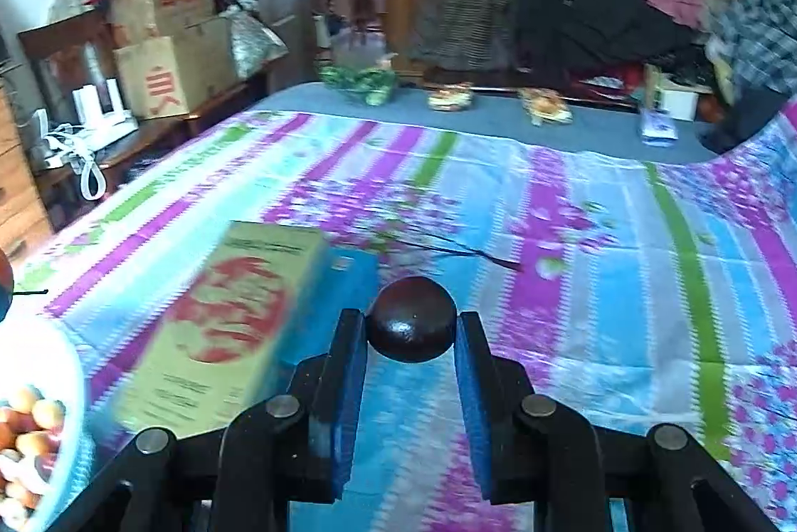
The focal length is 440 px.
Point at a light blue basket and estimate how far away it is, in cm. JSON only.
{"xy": [63, 380], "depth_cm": 26.7}
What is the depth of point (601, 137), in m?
0.966
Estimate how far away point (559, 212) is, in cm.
69.5
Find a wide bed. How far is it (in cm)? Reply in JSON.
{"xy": [768, 252], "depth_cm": 55.5}
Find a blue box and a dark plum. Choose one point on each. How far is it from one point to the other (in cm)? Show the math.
Blue box: pixel (348, 273), depth ≈ 45.4 cm
Dark plum: pixel (413, 320), depth ≈ 11.5 cm
Difference in the image plane ≈ 7.4 cm
Depth difference = 45.4 - 11.5 = 33.9 cm
Straight-line distance = sqrt(difference in the image plane^2 + depth difference^2) = sqrt(7.4^2 + 33.9^2) = 34.7 cm
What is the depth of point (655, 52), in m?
1.234
